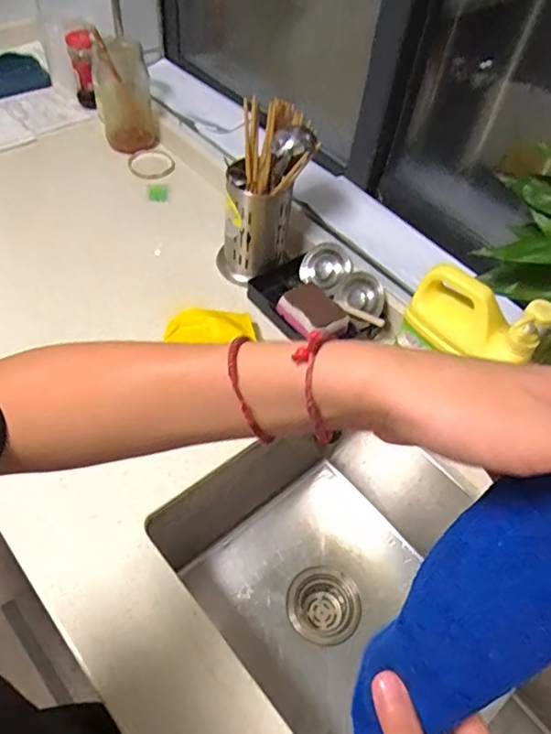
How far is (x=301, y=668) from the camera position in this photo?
2.470 feet

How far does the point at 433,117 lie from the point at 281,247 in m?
0.39

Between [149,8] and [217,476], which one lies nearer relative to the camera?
[217,476]

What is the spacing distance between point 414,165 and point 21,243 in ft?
2.80

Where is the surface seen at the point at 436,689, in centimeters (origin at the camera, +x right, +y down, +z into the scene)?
(8.5, 17.0, 28.9)

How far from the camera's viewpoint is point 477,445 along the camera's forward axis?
20.4cm

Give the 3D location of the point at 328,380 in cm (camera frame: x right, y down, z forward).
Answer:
(2.2, 0.6, 23.0)

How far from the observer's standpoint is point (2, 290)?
51.68 inches

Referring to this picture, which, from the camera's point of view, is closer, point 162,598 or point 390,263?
point 162,598

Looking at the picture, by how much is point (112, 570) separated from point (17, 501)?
130 mm

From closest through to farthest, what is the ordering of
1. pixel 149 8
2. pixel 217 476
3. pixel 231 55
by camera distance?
pixel 217 476 → pixel 149 8 → pixel 231 55

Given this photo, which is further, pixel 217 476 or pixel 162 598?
pixel 217 476

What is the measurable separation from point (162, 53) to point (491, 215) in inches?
32.15

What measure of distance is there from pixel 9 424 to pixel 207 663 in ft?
1.35

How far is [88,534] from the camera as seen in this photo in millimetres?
618

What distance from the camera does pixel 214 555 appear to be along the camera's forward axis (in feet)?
2.70

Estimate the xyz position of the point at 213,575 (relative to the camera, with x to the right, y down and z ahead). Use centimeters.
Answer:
(-9.1, 30.7, 80.9)

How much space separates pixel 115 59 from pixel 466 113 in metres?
0.68

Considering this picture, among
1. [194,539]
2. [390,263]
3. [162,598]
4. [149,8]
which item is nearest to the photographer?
[162,598]

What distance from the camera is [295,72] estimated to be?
132.7 cm

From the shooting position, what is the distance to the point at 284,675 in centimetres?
75.2

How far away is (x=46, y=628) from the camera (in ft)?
4.22

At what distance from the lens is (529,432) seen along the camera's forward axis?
0.652 ft
